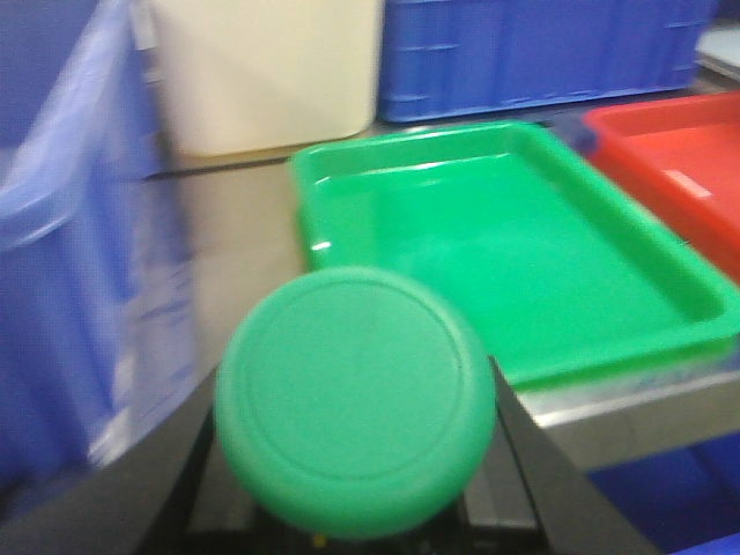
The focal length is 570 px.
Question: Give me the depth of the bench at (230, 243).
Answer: About 0.491 meters from the camera.

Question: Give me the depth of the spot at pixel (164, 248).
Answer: About 0.488 meters from the camera.

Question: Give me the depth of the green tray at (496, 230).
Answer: About 0.492 meters from the camera.

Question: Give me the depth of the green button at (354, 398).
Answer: About 0.075 meters from the camera.

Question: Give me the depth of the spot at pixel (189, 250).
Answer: About 0.484 meters from the camera.

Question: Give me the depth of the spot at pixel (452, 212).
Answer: About 0.520 meters from the camera.

